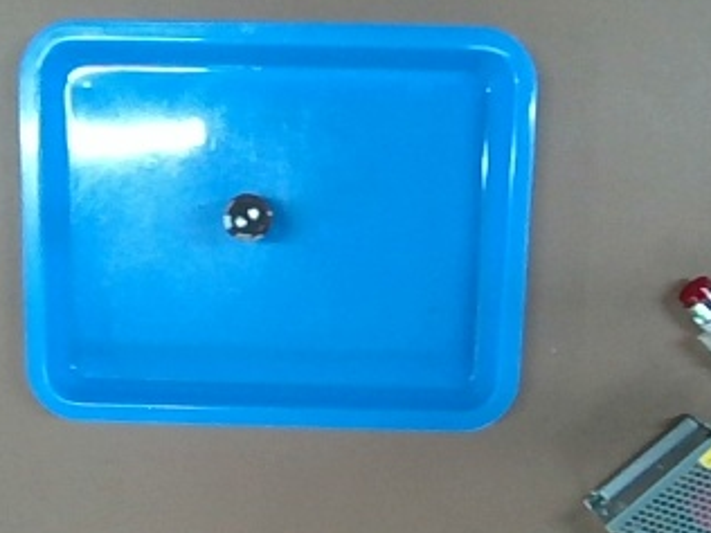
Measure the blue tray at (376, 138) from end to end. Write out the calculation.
Physical span ≈ 33.5 cm
Edge pixels: (22, 219), (526, 229)
Span in the image = √((526 − 22)² + (229 − 219)²) = 504 px
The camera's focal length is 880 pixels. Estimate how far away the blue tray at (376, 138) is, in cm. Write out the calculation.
Distance from the camera = focal length × physical span / span in the image = 880 × 33.5 / 504 = 58.5 cm
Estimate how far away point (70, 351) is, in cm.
61.8
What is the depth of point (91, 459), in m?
0.633
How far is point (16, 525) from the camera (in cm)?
64.1
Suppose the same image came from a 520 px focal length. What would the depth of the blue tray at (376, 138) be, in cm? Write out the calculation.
Distance from the camera = focal length × physical span / span in the image = 520 × 33.5 / 504 = 34.6 cm
